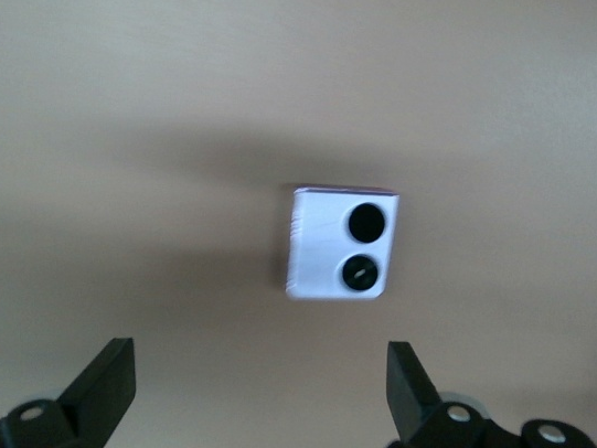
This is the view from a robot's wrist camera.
> width of the phone at <341, 245>?
A: 8.0 centimetres
B: 1.8 centimetres
C: 3.8 centimetres
A
> i need the depth for the phone at <341, 245>
A: 20.3 centimetres
B: 54.0 centimetres
C: 33.1 centimetres
D: 88.1 centimetres
C
